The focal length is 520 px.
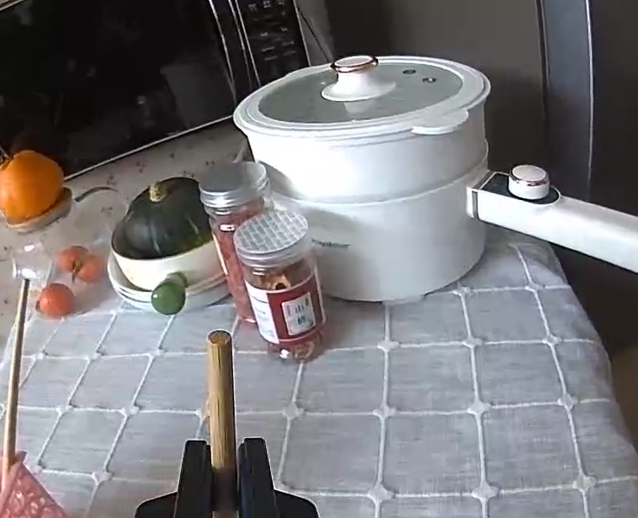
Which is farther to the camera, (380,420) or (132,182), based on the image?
(132,182)

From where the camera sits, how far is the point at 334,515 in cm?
31.0

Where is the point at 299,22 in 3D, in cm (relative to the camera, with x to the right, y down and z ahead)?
(-1.5, -30.8, 62.5)

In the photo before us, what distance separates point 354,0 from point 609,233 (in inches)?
25.07

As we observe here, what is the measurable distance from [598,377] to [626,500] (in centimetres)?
11.2

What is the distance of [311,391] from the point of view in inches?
15.94

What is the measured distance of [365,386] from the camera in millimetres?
401

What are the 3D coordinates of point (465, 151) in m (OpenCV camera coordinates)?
(0.120, -0.088, 0.405)

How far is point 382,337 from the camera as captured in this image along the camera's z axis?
44.2cm

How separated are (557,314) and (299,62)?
442mm

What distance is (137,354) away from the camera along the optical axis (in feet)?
1.544

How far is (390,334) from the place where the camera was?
1.454 ft

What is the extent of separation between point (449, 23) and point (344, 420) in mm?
525

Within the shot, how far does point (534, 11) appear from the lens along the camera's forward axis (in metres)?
0.486

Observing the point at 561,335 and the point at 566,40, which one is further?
the point at 566,40

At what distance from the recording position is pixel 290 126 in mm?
398

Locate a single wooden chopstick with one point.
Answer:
(222, 404)

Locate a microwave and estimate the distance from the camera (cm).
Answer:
(124, 68), 56.9 cm

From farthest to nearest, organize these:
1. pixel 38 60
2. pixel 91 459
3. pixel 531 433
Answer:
1. pixel 38 60
2. pixel 91 459
3. pixel 531 433
